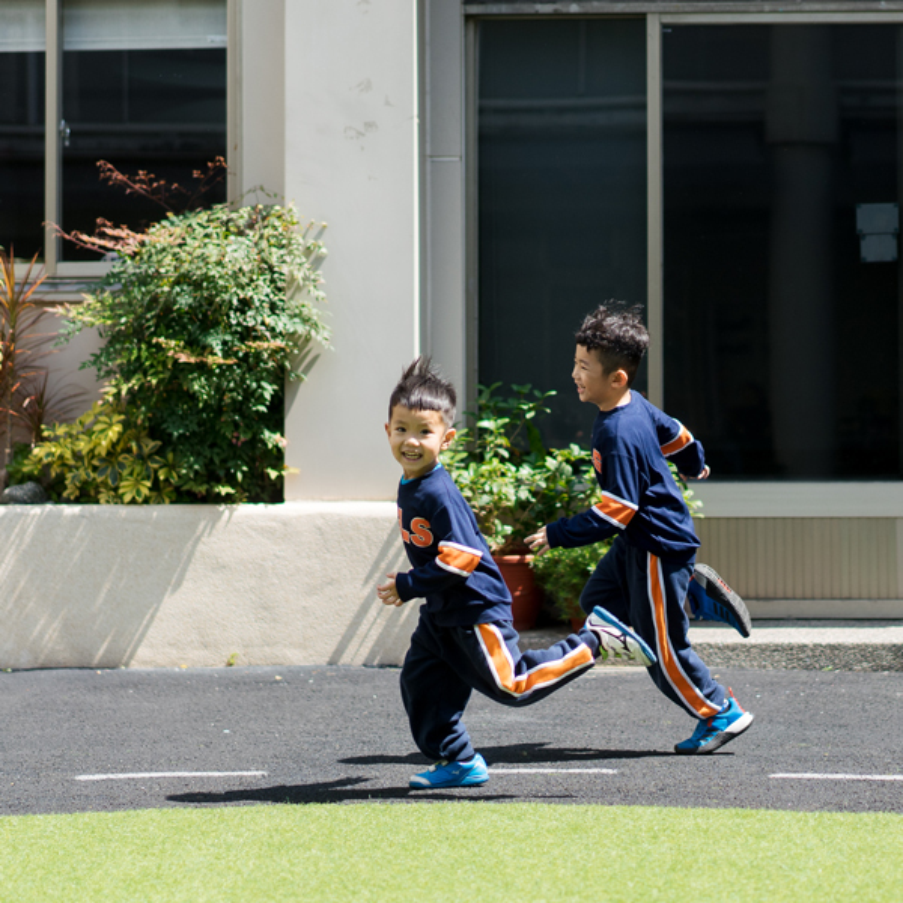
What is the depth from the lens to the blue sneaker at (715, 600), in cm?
874.2
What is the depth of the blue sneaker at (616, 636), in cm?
783.2
